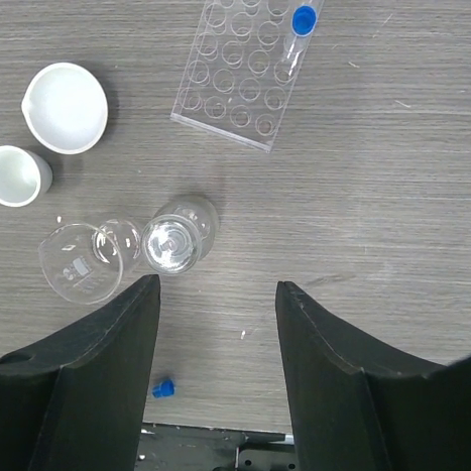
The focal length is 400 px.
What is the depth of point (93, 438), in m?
0.08
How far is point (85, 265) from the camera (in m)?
0.27
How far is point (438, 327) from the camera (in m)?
0.33
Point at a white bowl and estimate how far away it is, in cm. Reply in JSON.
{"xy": [64, 103], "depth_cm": 30.0}
